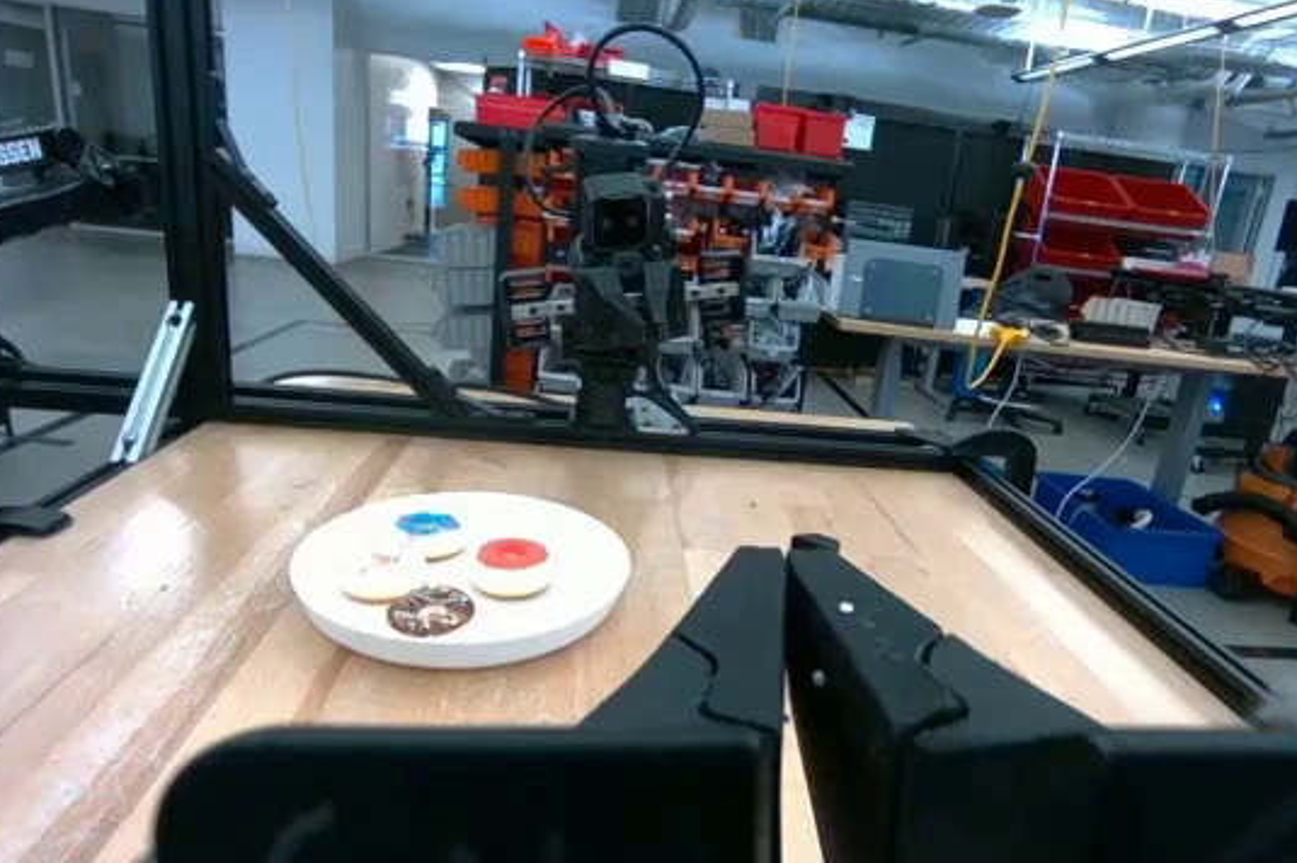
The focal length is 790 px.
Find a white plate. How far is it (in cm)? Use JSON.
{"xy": [520, 629], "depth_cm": 40.8}
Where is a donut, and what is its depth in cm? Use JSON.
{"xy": [427, 612], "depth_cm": 41.3}
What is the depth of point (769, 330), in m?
2.248
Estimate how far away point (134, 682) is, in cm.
35.5
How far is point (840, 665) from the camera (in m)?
0.072
